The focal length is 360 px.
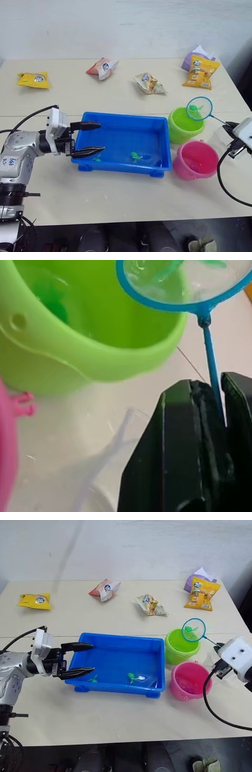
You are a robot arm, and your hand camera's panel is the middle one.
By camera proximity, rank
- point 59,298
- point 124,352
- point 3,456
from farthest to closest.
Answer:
point 59,298, point 124,352, point 3,456

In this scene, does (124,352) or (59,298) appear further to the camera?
(59,298)

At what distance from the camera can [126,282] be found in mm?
164

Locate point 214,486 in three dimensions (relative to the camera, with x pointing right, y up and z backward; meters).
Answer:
(0.016, -0.018, -0.061)

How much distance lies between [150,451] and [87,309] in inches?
7.73

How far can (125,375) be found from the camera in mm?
177

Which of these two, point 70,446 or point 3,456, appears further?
point 70,446

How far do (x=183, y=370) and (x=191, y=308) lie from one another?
18.3cm

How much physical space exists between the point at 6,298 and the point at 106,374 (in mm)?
54

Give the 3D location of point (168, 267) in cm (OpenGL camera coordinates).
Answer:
(2.0, 5.6, -16.8)

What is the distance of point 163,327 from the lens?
198 millimetres

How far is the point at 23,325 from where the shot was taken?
160 millimetres

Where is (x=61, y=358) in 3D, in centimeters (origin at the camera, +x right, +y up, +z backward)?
(-2.9, 1.2, -16.8)

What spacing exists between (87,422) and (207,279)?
13.8 cm

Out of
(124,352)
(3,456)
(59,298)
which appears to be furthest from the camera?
(59,298)

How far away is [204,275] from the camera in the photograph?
162mm

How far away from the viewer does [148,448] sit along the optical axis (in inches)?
2.66

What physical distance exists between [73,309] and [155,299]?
0.102 m

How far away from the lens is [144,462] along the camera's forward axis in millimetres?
66

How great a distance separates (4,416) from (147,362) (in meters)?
0.075

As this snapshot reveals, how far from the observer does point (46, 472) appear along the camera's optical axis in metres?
0.229

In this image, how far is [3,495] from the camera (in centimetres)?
12.2

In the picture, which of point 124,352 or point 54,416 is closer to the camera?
point 124,352
